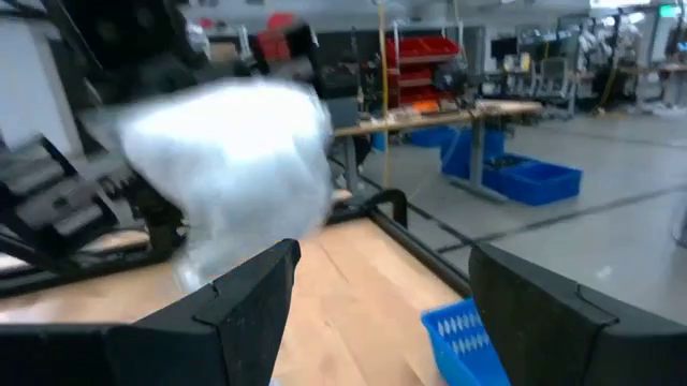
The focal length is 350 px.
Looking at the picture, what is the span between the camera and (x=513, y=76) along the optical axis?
17.114ft

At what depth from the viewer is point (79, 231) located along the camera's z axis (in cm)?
17.0

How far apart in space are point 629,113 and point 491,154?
146.69 inches

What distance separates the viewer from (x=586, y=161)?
370.9cm

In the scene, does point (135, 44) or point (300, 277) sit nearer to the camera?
point (135, 44)

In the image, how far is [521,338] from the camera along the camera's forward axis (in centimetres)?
7.9

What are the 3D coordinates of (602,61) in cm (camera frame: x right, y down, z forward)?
(387.6, -201.8, 519.3)

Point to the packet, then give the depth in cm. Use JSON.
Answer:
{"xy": [232, 150], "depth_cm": 10.2}

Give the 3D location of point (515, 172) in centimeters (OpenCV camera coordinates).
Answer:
(147.8, -20.1, 301.1)

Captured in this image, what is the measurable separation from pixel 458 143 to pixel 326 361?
3259 mm

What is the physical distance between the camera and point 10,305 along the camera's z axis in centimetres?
49.4

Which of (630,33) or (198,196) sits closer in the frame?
(198,196)

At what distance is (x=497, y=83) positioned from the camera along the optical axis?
521.8cm

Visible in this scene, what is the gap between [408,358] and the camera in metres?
0.351

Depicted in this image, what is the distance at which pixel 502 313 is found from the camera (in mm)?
86

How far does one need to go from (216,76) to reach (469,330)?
318 mm

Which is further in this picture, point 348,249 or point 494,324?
point 348,249

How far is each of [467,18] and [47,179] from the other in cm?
589.3
